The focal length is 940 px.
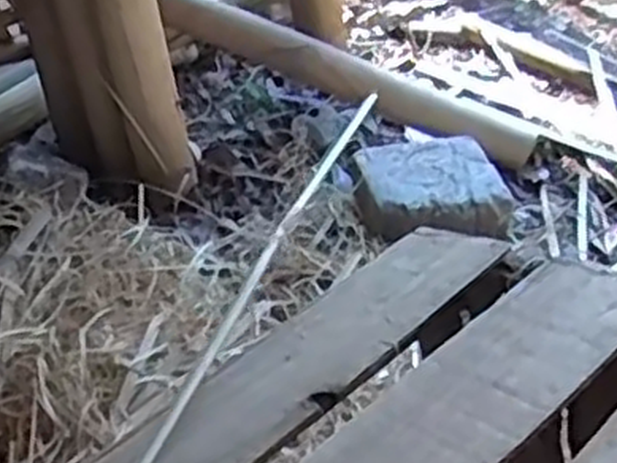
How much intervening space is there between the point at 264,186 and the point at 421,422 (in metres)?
0.92

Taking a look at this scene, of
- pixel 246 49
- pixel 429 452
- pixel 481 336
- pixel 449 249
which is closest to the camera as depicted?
pixel 429 452

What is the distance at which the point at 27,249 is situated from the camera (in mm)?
1182

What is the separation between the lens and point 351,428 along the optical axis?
555 mm

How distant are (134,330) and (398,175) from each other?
1.502 feet

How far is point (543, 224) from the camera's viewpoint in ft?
4.45

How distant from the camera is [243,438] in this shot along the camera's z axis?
1.866 ft

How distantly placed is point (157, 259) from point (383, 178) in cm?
33.6

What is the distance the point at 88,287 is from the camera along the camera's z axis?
1.14 m

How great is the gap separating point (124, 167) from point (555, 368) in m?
0.98

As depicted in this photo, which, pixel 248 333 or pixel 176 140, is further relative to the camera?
pixel 176 140

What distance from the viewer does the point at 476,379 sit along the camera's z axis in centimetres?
57.3

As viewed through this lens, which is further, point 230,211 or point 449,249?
point 230,211

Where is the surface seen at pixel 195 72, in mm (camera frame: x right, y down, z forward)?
(-211, -298, 1739)

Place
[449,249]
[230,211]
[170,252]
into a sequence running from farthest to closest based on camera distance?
1. [230,211]
2. [170,252]
3. [449,249]

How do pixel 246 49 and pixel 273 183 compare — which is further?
pixel 246 49

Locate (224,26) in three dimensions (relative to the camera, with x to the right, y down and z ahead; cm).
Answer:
(-14.2, -34.7, 156.8)

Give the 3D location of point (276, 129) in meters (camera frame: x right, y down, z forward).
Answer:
(-0.054, -0.173, 1.575)

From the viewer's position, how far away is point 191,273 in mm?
1216

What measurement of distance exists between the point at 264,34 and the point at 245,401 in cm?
103.3

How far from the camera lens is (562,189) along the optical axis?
4.673 feet

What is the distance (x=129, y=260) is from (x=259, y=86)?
526 millimetres

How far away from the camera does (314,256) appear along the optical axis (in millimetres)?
1280
